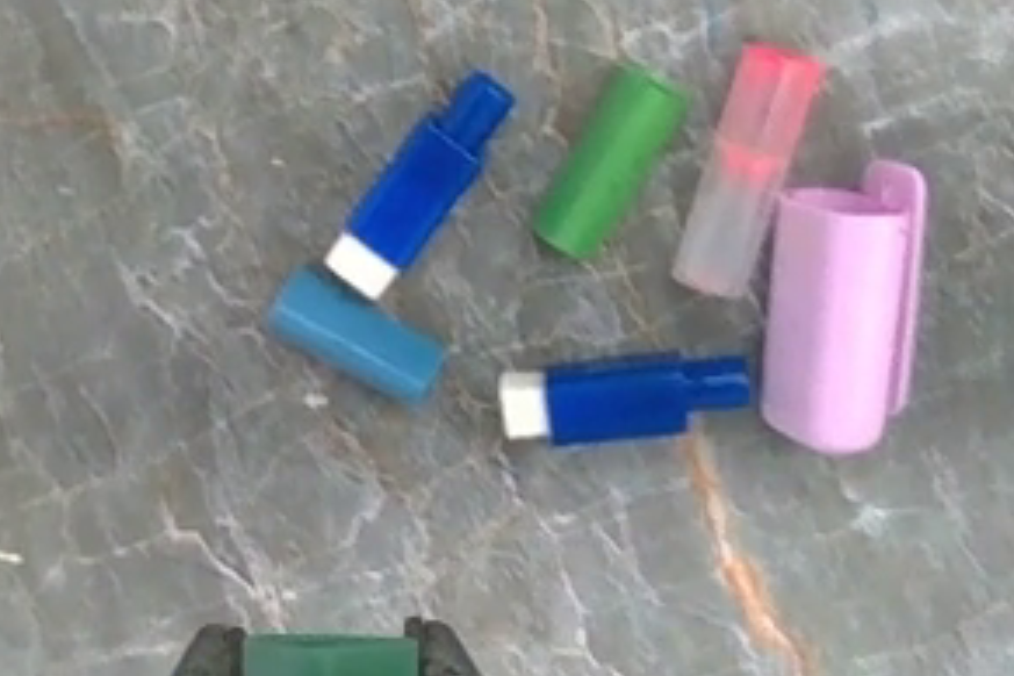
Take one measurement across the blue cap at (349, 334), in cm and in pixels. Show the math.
Real size ≈ 3.0 cm
Opposite edges: (279, 293), (429, 382)
Size in pixels = sqrt((429 - 279)^2 + (382 - 293)^2) = 174 px
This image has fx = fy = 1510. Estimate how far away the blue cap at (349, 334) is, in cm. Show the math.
Depth = focal length * real size / size in pixels = 1510 * 3.0 / 174 = 26.0 cm
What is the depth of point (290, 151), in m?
0.259
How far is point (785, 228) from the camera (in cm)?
23.9
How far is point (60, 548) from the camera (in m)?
0.294
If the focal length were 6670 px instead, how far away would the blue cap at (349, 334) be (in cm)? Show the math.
Depth = focal length * real size / size in pixels = 6670 * 3.0 / 174 = 115.0 cm
